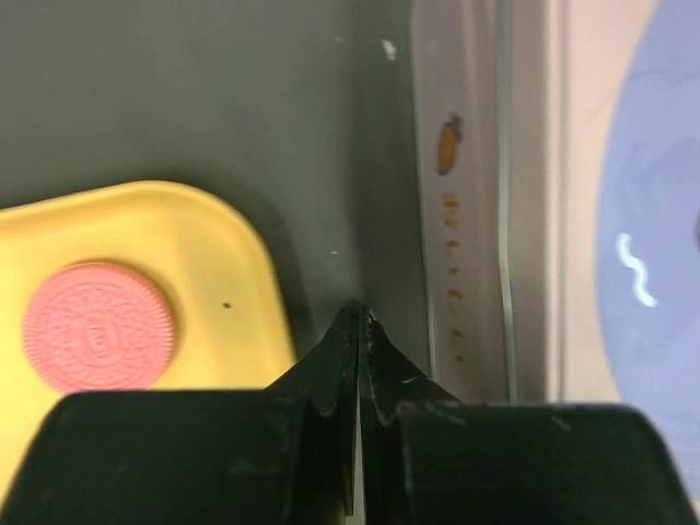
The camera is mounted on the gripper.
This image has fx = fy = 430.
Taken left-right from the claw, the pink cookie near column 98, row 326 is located 8cm left.
